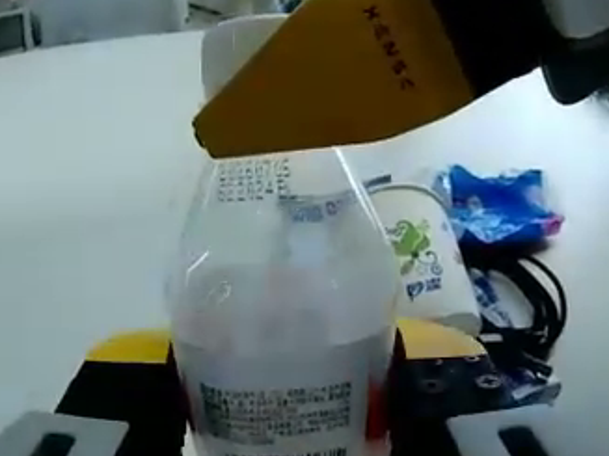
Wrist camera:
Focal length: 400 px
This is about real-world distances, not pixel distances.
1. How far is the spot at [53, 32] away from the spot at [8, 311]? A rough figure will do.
106 centimetres
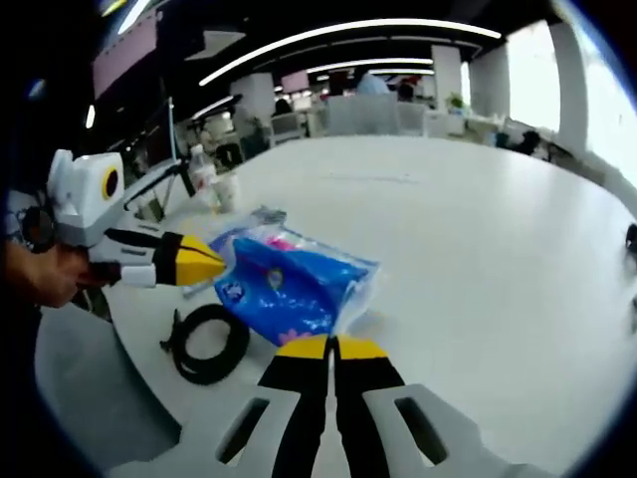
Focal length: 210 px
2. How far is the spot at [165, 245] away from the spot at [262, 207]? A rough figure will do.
27 centimetres
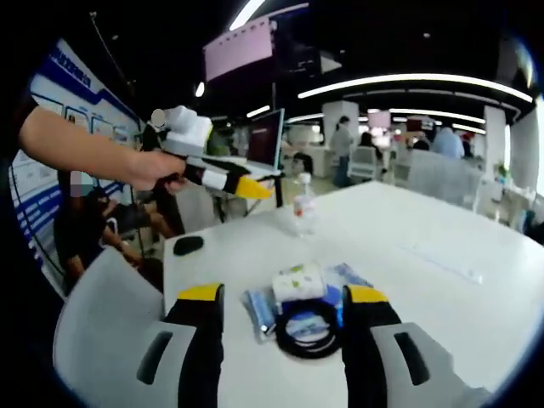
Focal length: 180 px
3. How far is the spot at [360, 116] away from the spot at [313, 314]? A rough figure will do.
604 centimetres
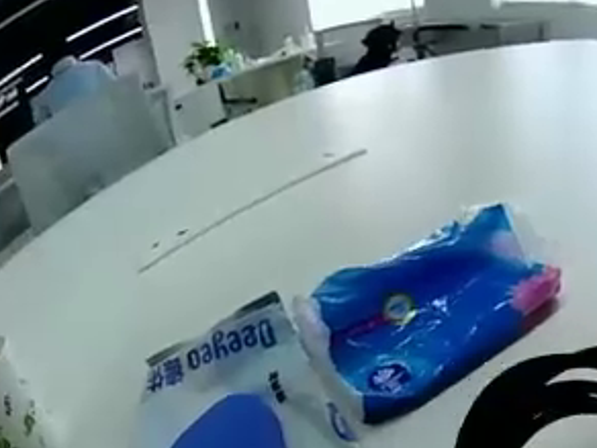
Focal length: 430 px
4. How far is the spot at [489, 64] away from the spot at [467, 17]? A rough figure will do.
203 centimetres
